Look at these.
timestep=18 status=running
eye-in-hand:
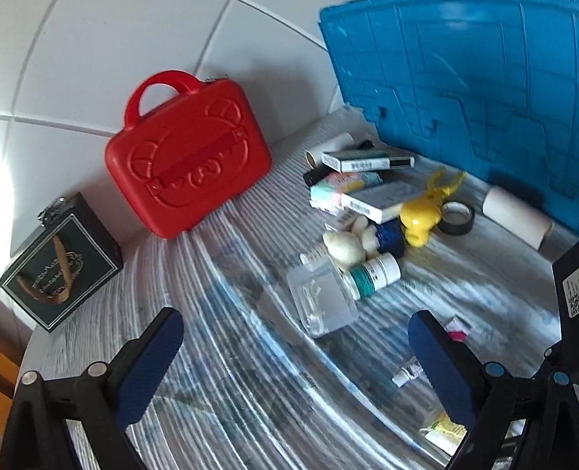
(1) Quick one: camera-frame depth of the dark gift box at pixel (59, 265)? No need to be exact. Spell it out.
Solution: seventeen inches
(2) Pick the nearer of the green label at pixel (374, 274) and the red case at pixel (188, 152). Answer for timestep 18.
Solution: the green label
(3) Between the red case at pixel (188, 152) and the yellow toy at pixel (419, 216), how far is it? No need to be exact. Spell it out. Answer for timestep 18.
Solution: fifteen inches
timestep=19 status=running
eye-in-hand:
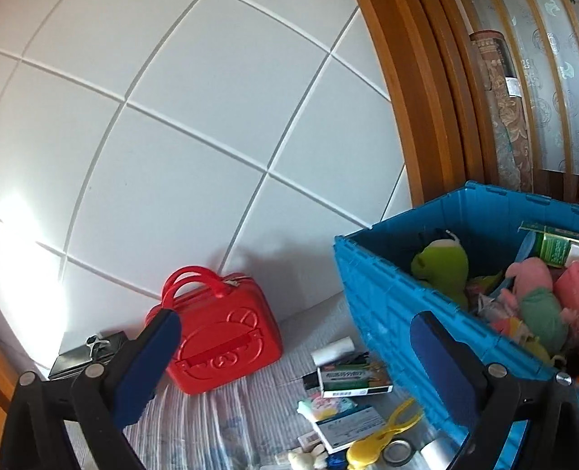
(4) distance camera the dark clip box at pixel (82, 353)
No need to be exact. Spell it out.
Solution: twenty-two inches
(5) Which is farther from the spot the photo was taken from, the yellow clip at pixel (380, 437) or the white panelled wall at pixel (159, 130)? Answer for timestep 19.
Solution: the white panelled wall
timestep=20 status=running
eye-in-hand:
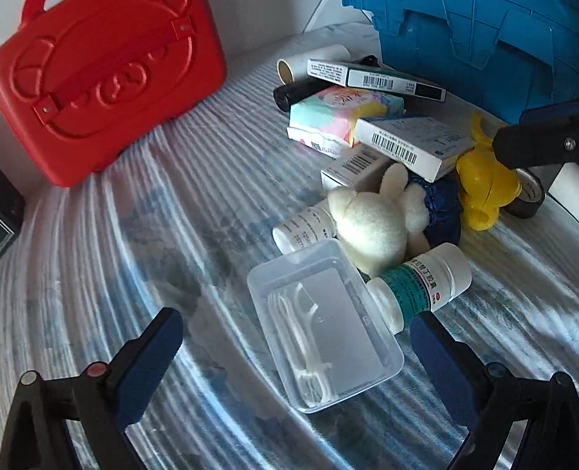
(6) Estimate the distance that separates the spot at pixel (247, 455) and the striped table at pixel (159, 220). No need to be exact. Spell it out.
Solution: eight inches
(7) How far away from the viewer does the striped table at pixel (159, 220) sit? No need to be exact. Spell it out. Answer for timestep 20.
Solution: nine inches
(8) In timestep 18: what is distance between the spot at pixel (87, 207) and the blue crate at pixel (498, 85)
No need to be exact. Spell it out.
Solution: twenty-nine inches
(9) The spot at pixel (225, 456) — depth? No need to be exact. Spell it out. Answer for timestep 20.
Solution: five inches
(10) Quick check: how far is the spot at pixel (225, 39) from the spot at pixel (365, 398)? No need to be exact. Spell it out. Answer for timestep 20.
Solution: twenty-three inches
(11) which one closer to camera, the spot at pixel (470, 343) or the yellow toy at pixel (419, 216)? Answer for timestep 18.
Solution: the spot at pixel (470, 343)
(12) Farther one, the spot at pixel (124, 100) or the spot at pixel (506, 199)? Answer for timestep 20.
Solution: the spot at pixel (124, 100)
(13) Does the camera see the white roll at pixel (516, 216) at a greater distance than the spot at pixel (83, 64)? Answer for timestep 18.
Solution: no
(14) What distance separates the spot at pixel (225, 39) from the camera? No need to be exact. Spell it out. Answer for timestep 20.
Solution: seventeen inches
